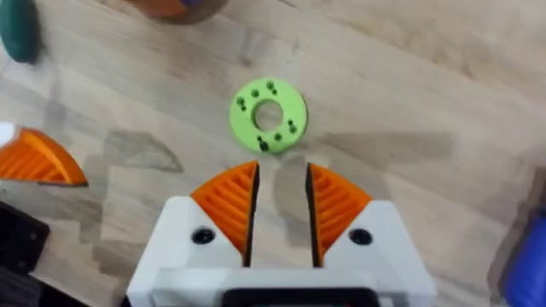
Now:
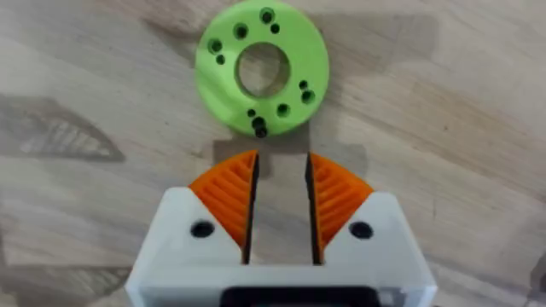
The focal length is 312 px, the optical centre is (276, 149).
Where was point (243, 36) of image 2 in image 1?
[256, 96]
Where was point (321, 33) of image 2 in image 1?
[304, 95]
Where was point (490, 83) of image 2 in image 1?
[419, 125]
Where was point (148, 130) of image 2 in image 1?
[199, 152]
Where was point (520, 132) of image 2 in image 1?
[449, 159]
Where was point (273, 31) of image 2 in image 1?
[273, 93]
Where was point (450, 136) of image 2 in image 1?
[397, 161]
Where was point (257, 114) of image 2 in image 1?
[262, 139]
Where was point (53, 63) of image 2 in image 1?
[153, 112]
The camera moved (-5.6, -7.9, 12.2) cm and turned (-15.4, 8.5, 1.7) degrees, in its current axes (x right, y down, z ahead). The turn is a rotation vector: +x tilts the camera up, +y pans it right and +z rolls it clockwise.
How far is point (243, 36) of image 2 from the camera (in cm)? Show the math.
Match in image 1: (256, 96)
Lens distortion: small
Without the rotation = (256, 96) rotated by (15.4, -8.5, -1.7) degrees = (201, 2)
Shift in x = 201 - 243 = -42 px
Pixels from centre = 201 - 276 = -75 px
Depth = (focal length · move right - pixels from centre · move ahead) / shift = (312 · (-5.6) - (-75) · 12.2) / (-42) = (-1747.2 - (-915)) / (-42) = -832.2 / (-42) = 19.8 cm
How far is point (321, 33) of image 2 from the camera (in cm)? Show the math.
Match in image 1: (304, 95)
Lens distortion: small
Without the rotation = (304, 95) rotated by (15.4, -8.5, -1.7) degrees = (255, 2)
Shift in x = 255 - 321 = -66 px
Pixels from centre = 255 - 276 = -21 px
Depth = (focal length · move right - pixels from centre · move ahead) / shift = (312 · (-5.6) - (-21) · 12.2) / (-66) = (-1747.2 - (-256.2)) / (-66) = -1491 / (-66) = 22.6 cm
